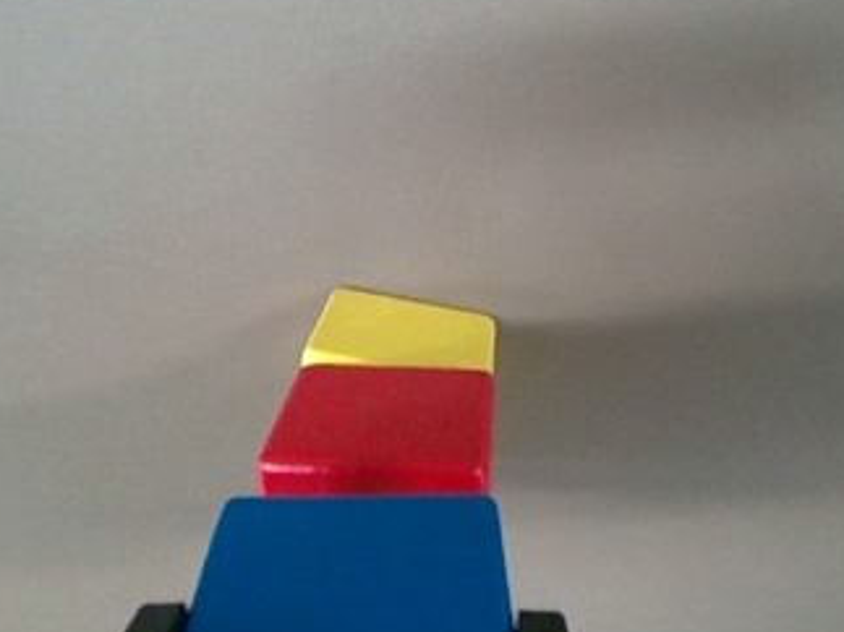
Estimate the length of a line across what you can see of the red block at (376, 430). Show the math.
Actual span: about 4.8 cm
Edge pixels: (273, 430), (492, 430)
Span in the image = 492 - 273 = 219 px
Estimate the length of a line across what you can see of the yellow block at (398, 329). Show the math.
Actual span: about 5.1 cm
Edge pixels: (315, 327), (495, 332)
Span in the image = sqrt((495 - 315)^2 + (332 - 327)^2) = 180 px
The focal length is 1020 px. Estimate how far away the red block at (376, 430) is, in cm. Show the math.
Depth = focal length * actual span / span in the image = 1020 * 4.8 / 219 = 22.4 cm
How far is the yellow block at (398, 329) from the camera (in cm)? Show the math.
Depth = focal length * actual span / span in the image = 1020 * 5.1 / 180 = 28.9 cm
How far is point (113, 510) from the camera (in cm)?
33.5
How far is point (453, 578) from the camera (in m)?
0.157
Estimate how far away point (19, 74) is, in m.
0.284
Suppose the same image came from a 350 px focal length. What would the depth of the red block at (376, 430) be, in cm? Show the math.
Depth = focal length * actual span / span in the image = 350 * 4.8 / 219 = 7.7 cm
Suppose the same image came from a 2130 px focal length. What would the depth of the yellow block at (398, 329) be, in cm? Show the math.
Depth = focal length * actual span / span in the image = 2130 * 5.1 / 180 = 60.4 cm
